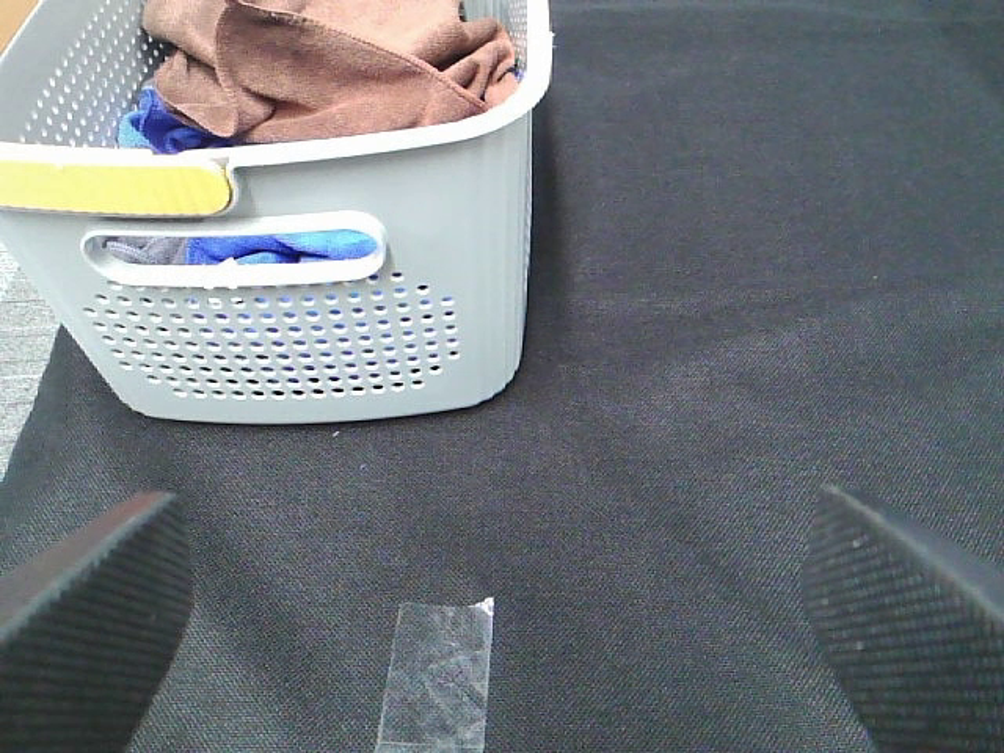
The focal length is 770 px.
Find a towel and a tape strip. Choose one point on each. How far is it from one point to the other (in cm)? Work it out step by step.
Towel: at (316, 65), depth ≈ 46.4 cm
Tape strip: at (441, 676), depth ≈ 34.3 cm
Offset in the image plane ≈ 32.3 cm
Depth offset = 46.4 − 34.3 = 12.1 cm
Distance = √(offset in the image plane² + depth offset²) = √(32.3² + 12.1²) = 34.5 cm
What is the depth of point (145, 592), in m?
0.105
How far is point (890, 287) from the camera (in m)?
0.483
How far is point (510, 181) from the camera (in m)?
0.320
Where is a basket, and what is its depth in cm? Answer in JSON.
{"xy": [316, 336], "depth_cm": 36.4}
